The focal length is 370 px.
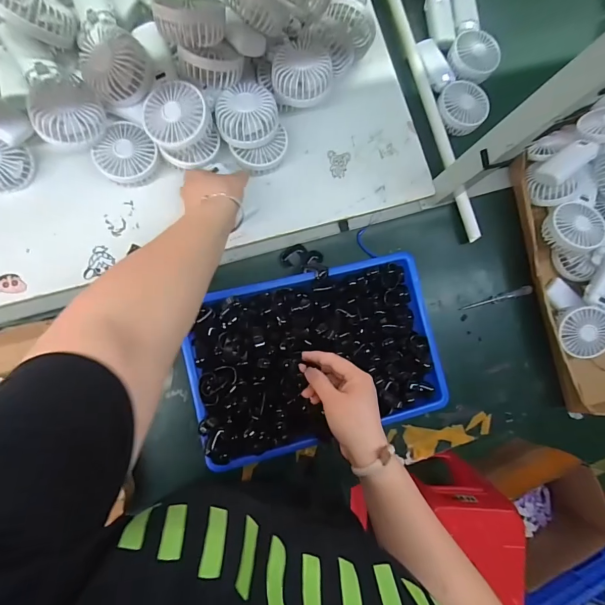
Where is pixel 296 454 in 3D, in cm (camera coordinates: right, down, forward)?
(-0.9, 24.1, 58.1)

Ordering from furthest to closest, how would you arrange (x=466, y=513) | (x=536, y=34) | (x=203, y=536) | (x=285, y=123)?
(x=466, y=513)
(x=536, y=34)
(x=285, y=123)
(x=203, y=536)

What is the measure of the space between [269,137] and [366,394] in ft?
1.23

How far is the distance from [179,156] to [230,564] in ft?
1.60

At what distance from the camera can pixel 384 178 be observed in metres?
0.61

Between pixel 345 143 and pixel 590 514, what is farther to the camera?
pixel 590 514

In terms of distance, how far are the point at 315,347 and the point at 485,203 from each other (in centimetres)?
40.8

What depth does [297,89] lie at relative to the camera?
1.702ft

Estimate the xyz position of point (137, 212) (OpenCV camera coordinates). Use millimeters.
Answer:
(-251, -137, 558)

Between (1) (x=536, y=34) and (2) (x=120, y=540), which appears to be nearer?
(2) (x=120, y=540)

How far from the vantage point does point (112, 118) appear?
0.51 meters

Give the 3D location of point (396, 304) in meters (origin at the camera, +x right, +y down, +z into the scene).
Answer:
(0.149, 0.003, 0.583)

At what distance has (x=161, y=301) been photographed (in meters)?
0.32

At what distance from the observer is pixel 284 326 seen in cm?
55.8

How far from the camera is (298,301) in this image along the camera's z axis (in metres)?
0.54

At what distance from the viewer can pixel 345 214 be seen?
603 millimetres

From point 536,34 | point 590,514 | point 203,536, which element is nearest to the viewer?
point 203,536

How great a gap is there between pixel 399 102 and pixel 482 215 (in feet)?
0.80

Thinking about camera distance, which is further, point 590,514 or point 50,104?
point 590,514

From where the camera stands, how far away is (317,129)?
0.60 meters

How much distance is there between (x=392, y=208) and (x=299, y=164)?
0.18 metres

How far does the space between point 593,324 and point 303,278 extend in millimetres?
487

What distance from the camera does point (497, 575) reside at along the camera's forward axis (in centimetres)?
84.6
